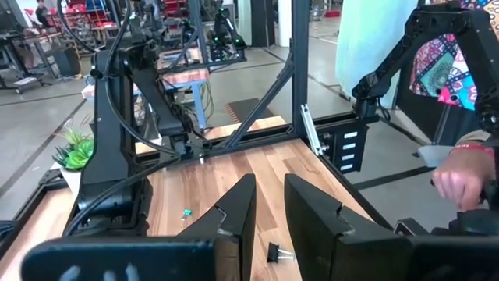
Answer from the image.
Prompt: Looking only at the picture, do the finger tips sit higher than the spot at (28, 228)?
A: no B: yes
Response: B

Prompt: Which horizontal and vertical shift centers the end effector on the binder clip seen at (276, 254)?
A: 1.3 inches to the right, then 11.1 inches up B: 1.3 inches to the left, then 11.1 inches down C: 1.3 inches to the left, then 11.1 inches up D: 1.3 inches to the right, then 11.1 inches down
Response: D

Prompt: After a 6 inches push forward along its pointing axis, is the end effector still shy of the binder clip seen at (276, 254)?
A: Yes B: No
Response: A

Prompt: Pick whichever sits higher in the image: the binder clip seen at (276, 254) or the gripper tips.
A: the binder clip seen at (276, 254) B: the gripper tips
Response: B

